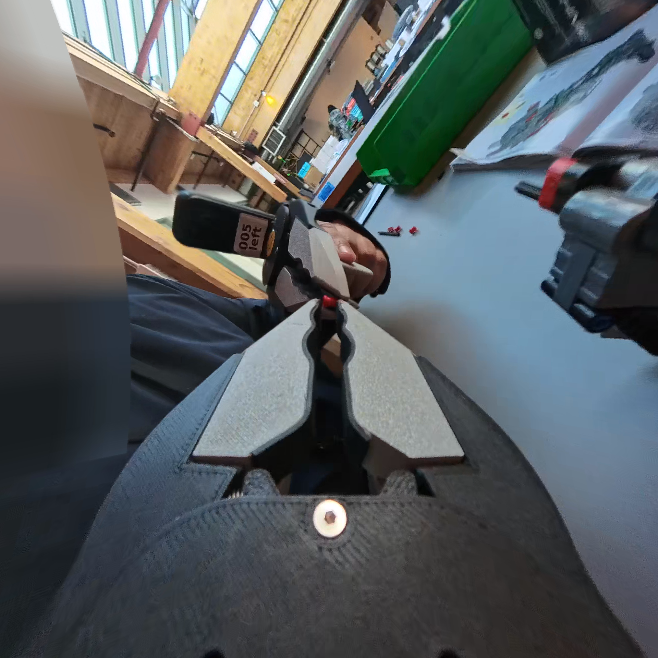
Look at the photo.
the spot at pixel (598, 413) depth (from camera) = 119 mm.
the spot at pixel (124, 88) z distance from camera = 3206 mm.
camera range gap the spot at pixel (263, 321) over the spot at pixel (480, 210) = 189 mm.
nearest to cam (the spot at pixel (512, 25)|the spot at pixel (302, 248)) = The spot at pixel (302, 248).
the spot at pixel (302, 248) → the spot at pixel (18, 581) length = 255 mm.
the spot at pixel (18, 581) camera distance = 156 mm.
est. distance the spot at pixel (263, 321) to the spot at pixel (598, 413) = 418 mm.
